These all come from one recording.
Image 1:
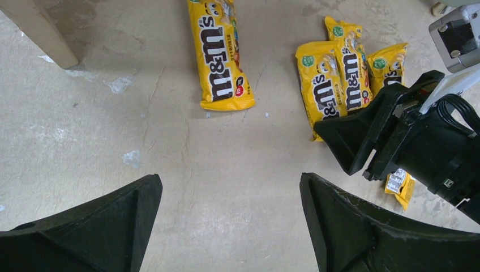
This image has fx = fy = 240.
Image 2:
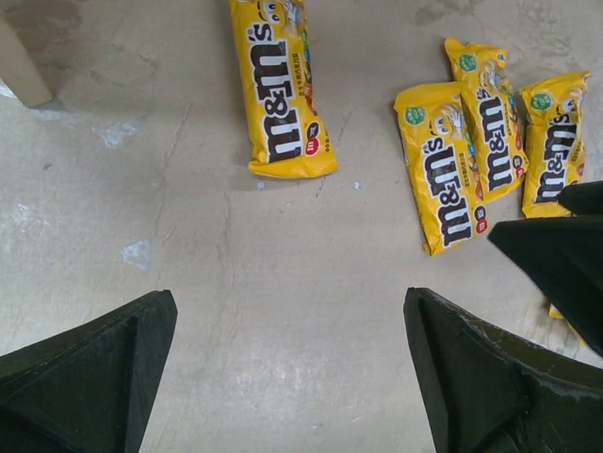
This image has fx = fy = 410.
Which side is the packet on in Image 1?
right

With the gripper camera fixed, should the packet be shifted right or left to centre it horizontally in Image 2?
left

